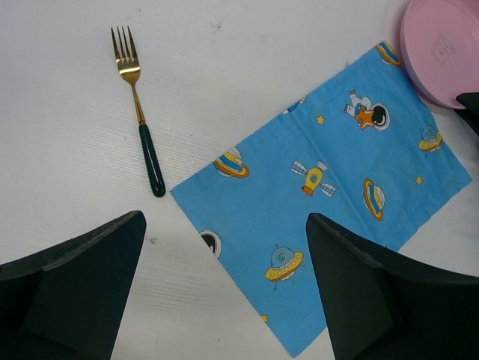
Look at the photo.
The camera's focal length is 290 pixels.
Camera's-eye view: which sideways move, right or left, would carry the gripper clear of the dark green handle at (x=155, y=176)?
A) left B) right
B)

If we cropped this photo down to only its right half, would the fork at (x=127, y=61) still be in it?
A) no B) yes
A)

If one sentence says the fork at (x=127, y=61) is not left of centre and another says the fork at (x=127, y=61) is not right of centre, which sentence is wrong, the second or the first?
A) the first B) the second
A)

